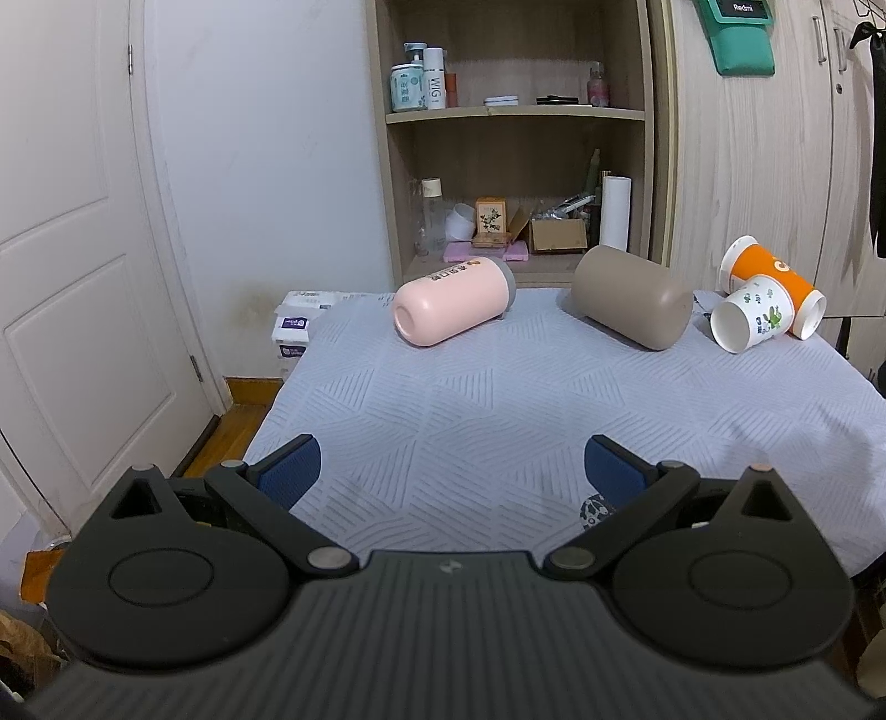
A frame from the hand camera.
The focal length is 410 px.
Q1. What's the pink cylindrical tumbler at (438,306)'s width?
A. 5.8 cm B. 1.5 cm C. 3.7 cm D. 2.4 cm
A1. A.

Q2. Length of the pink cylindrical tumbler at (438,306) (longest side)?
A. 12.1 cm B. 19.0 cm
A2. A.

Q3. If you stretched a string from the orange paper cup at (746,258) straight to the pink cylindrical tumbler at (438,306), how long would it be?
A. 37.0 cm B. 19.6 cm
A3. A.

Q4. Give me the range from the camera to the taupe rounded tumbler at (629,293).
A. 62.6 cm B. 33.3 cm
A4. B.

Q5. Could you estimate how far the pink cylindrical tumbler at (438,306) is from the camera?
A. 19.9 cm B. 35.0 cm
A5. B.

